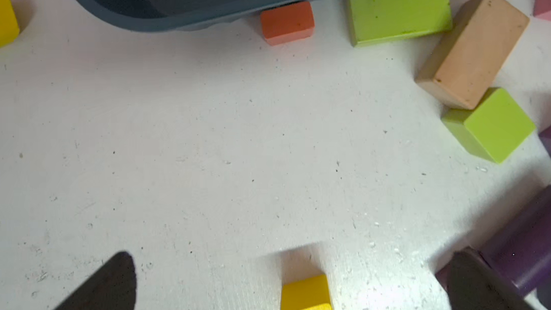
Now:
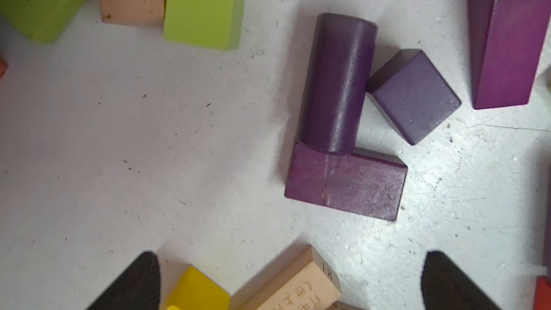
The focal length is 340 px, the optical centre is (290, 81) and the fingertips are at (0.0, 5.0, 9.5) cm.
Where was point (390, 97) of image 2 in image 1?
out of view
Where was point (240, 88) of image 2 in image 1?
[453, 181]
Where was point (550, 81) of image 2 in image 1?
out of view
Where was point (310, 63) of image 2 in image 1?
[529, 211]
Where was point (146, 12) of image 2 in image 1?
[464, 98]
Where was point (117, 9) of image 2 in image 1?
[447, 80]
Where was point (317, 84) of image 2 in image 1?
[531, 233]
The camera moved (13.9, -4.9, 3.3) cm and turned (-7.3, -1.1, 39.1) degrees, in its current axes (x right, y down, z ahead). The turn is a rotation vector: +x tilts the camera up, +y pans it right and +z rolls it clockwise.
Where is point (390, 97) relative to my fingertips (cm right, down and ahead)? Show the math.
Match in image 1: out of view, so can't triangulate
Depth by eye: about 15.1 cm
Right of the camera = (x - centre x) * depth / focal length = (390 - 290) * 15.1 / 340 = 4.4 cm
Down from the camera = (y - centre y) * depth / focal length = (97 - 81) * 15.1 / 340 = 0.7 cm
From the fingertips = (right, down, depth) - fingertips = (4.4, 0.7, 15.1) - (0.0, 5.0, 9.5) = (4.4, -4.3, 5.6) cm
Between the fingers? no
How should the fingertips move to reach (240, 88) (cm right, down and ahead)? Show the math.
Match in image 1: (453, 181)
Lens distortion: small
Without the rotation = (453, 181) rotated by (7.3, 1.1, -39.1) degrees = (472, 13)
Shift in x = 472 - 240 = 232 px
Pixels from centre = 472 - 290 = 182 px
Depth = (focal length * move right - pixels from centre * move ahead) / shift = (340 * 13.9 - 182 * 3.3) / 232 = (4726 - 600.6) / 232 = 4125.4 / 232 = 17.8 cm
Right of the camera = (x - centre x) * depth / focal length = (240 - 290) * 17.8 / 340 = -2.6 cm
Down from the camera = (y - centre y) * depth / focal length = (88 - 81) * 17.8 / 340 = 0.4 cm
From the fingertips = (right, down, depth) - fingertips = (-2.6, 0.4, 17.8) - (0.0, 5.0, 9.5) = (-2.6, -4.6, 8.3) cm
Between the fingers? no
